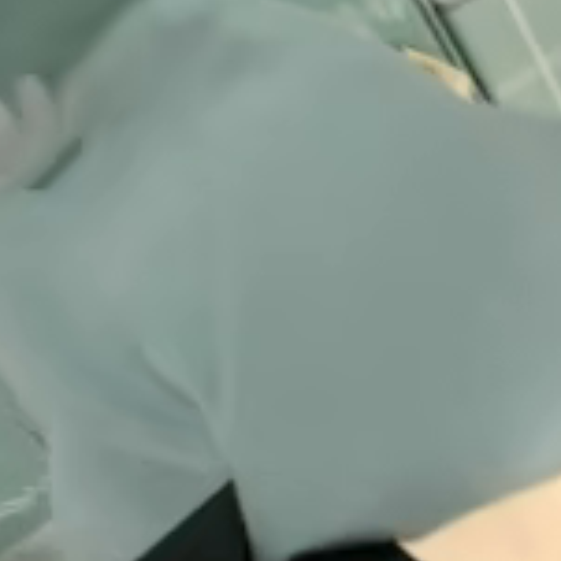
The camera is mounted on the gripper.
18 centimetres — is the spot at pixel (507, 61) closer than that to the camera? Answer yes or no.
no

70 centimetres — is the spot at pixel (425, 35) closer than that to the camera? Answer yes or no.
yes

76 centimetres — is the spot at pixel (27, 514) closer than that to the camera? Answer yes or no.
yes

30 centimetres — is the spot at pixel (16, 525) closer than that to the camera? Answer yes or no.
no

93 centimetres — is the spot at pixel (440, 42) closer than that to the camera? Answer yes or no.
yes

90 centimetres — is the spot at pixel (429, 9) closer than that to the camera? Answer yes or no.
yes

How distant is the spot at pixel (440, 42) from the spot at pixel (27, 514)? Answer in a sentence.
The Euclidean distance from the spot at pixel (27, 514) to the spot at pixel (440, 42) measures 33.8 centimetres.

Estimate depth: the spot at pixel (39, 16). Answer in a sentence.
The depth at the spot at pixel (39, 16) is 40.2 centimetres.

